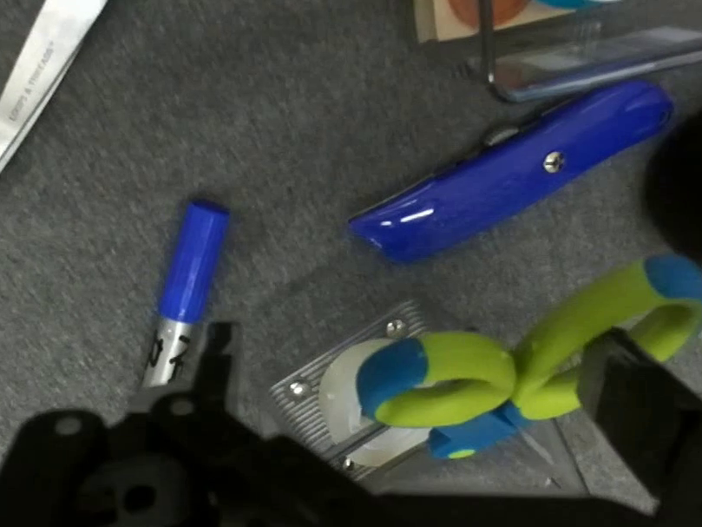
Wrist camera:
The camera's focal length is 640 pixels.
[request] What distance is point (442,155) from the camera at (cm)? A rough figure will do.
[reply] Roughly 26 cm
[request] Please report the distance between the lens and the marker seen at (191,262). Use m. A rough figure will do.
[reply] Roughly 0.23 m
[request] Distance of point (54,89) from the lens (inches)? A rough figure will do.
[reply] Roughly 8 in
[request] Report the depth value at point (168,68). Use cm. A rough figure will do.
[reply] Roughly 22 cm
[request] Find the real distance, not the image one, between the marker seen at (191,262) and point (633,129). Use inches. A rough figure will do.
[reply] Roughly 7 in
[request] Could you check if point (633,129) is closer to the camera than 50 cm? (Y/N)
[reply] Y
